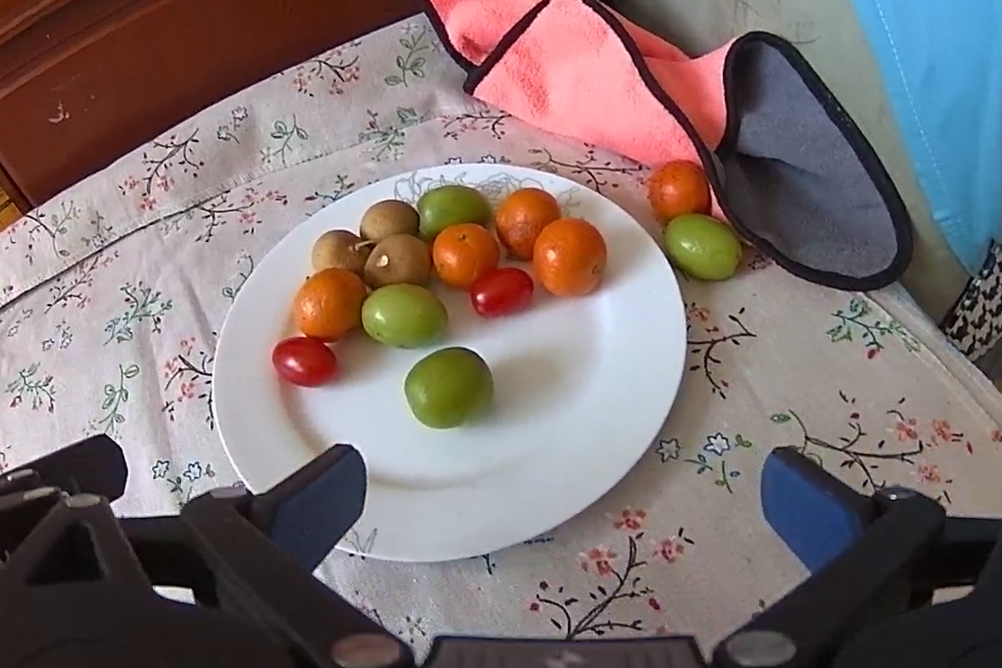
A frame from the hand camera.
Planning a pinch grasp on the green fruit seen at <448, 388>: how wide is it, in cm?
The estimated width of the green fruit seen at <448, 388> is 3.3 cm.

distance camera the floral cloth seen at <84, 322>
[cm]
The floral cloth seen at <84, 322> has a depth from the camera of 31.9 cm.

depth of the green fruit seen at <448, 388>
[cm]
The green fruit seen at <448, 388> sits 23.9 cm from the camera.

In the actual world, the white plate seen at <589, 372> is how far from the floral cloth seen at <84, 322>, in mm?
Taking depth into account, the white plate seen at <589, 372> and the floral cloth seen at <84, 322> are 293 mm apart.

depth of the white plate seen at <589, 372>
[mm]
The depth of the white plate seen at <589, 372> is 268 mm.

